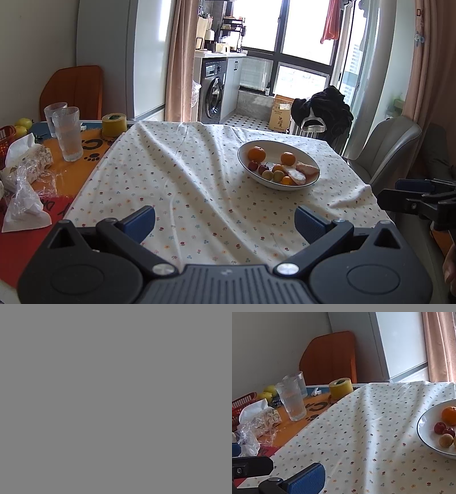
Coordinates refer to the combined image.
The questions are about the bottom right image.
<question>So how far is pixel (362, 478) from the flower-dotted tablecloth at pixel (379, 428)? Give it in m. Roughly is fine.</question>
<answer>It comes to 0.18 metres.</answer>
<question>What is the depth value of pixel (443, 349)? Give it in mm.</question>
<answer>Close to 1346 millimetres.</answer>
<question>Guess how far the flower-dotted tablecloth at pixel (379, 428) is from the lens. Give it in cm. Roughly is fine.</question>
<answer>About 56 centimetres.</answer>
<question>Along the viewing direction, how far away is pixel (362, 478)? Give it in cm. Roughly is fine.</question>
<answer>That's 40 centimetres.</answer>
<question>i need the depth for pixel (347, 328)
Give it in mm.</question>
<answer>Estimated at 1447 millimetres.</answer>
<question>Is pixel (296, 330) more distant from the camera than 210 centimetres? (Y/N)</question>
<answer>N</answer>
